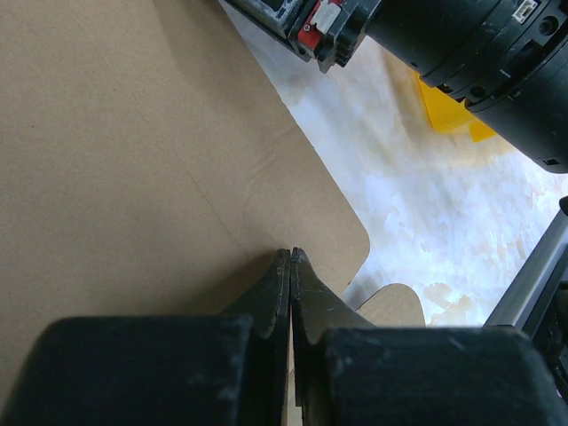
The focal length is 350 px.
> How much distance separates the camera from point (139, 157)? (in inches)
It's about 5.1 in away.
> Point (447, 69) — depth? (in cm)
Point (447, 69) sits about 13.4 cm away.
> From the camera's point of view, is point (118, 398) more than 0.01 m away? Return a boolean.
True
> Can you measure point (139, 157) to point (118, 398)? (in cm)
roughly 11.3 cm
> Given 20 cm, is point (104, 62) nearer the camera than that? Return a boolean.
True
